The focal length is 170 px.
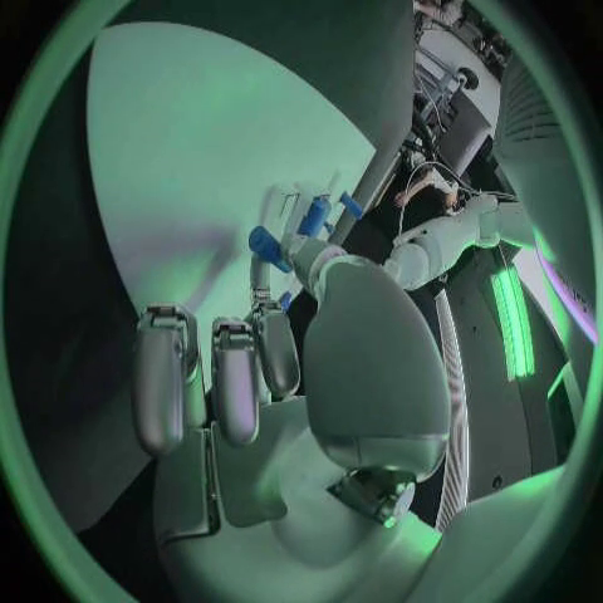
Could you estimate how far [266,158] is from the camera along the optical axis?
96mm

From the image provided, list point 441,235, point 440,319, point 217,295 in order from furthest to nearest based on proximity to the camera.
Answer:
point 440,319, point 441,235, point 217,295

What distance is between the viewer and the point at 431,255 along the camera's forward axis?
31.0cm

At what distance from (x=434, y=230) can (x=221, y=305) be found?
458mm

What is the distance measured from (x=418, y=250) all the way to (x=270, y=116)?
37.0 cm

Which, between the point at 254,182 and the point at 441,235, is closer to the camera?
the point at 254,182

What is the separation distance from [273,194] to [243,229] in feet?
0.108

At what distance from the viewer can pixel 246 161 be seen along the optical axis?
0.085m

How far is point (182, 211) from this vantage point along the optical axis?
71mm

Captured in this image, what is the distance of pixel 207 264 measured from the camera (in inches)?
4.40

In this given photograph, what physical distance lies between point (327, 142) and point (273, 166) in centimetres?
7.2

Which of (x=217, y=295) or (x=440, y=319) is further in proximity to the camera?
(x=440, y=319)

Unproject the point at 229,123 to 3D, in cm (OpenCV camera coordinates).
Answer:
(-3.3, -6.9, 6.1)

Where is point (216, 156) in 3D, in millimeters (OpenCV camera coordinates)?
(-40, -59, 68)

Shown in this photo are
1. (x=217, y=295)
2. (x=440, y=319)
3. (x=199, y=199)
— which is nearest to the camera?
(x=199, y=199)

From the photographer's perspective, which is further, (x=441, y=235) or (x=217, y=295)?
(x=441, y=235)

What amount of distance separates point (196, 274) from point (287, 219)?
0.278ft

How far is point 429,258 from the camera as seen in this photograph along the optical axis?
1.025ft

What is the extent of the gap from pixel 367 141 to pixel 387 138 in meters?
0.149

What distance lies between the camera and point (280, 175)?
0.387ft

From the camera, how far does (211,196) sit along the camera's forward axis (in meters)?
0.081

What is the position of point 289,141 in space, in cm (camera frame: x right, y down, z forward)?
(-0.5, -9.2, 10.1)

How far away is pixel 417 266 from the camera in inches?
12.17
